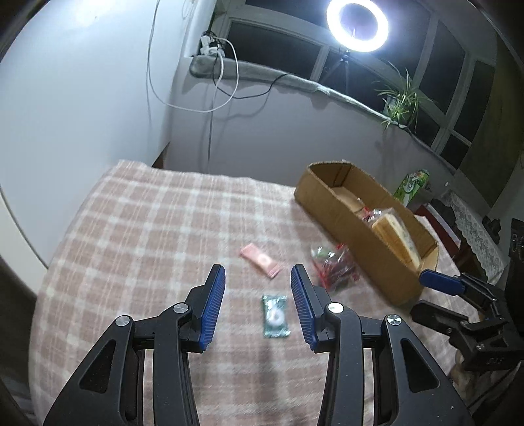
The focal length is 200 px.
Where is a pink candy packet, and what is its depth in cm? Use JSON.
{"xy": [250, 252], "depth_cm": 23.0}
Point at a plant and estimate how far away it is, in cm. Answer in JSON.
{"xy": [402, 111], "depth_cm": 53.5}
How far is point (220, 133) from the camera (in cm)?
64.9
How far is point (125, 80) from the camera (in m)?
0.230
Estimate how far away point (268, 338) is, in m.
0.160
